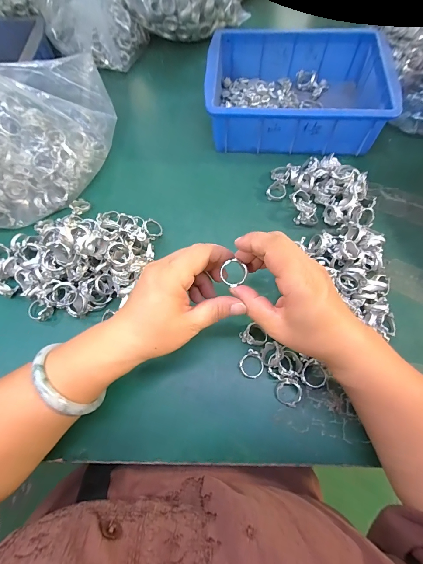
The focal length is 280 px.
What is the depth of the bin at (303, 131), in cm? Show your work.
Endpoints: (204, 93), (402, 93)
Real span: about 29.4 cm
Apparent span = 402 - 204 = 198 px
Depth = focal length * real span / apparent span = 280 * 29.4 / 198 = 41.6 cm
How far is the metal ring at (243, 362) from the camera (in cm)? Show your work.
Endpoints: (251, 348), (251, 379)
Real span: about 3.3 cm
Apparent span = 379 - 348 = 31 px
Depth = focal length * real span / apparent span = 280 * 3.3 / 31 = 29.8 cm
